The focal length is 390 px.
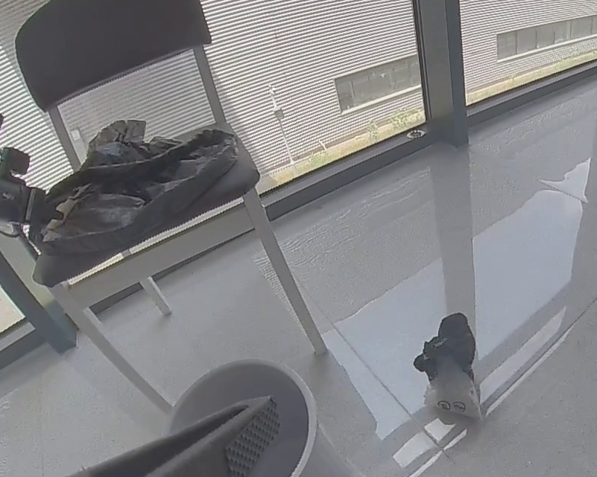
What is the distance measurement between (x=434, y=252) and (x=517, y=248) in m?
0.222

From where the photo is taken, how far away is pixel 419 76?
4.407 feet

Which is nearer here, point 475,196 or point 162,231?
point 162,231

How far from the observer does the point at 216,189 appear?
59.0 centimetres

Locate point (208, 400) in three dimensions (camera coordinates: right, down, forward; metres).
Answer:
(-0.143, 0.234, 0.579)

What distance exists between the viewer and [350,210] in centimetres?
123.0

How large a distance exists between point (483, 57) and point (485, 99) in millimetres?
189

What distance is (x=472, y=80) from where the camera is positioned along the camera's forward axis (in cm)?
142.7

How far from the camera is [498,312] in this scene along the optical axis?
2.470 ft

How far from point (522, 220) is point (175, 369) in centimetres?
97.9

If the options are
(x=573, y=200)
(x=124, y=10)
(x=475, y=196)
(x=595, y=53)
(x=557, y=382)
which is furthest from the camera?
(x=595, y=53)

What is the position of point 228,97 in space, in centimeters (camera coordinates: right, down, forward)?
(-22.6, -41.2, 116.4)

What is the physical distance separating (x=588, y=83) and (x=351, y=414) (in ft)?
6.550

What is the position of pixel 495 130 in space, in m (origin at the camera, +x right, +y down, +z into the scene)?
(0.768, -0.441, 1.373)

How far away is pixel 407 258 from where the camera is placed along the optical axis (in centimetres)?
98.5

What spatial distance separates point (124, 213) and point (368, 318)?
21.90 inches

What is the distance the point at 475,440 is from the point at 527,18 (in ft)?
5.690

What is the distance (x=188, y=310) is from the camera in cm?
109.5

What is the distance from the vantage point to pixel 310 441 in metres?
0.458

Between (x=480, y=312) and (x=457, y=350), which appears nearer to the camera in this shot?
(x=457, y=350)

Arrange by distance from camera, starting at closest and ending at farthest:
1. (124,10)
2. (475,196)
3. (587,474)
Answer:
(587,474), (124,10), (475,196)

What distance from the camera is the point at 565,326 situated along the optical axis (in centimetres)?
65.7
